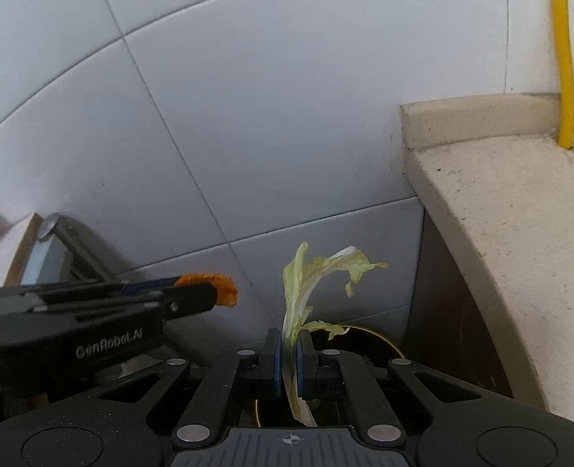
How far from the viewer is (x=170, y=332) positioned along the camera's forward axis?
47.9 centimetres

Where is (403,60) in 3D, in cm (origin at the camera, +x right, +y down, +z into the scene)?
(9.2, -14.1, 22.2)

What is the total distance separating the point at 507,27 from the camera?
0.628 ft

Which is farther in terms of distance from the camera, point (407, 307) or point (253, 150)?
point (407, 307)

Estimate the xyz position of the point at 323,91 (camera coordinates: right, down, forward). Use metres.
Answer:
(0.028, -0.114, 0.239)

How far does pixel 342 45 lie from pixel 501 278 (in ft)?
0.65

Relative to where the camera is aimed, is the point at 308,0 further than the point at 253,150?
No

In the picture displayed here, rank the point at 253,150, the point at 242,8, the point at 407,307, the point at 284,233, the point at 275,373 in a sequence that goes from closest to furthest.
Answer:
the point at 275,373 → the point at 242,8 → the point at 253,150 → the point at 284,233 → the point at 407,307

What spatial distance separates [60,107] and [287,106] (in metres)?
0.19

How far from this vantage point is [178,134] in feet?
0.82

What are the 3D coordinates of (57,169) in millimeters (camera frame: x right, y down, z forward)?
(-219, -66, 249)

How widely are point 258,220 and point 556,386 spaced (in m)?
0.29

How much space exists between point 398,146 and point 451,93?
73 millimetres

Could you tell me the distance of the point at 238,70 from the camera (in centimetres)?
21.9

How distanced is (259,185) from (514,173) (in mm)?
232

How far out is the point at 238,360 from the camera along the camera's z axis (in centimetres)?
8.7

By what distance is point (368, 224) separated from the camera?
347 millimetres

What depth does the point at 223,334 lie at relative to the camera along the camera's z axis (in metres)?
0.49

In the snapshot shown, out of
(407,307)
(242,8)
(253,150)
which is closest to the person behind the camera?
(242,8)

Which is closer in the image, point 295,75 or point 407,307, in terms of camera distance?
point 295,75

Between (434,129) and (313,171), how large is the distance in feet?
0.39

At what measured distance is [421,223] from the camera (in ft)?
1.16

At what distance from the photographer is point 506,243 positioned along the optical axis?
0.18 m
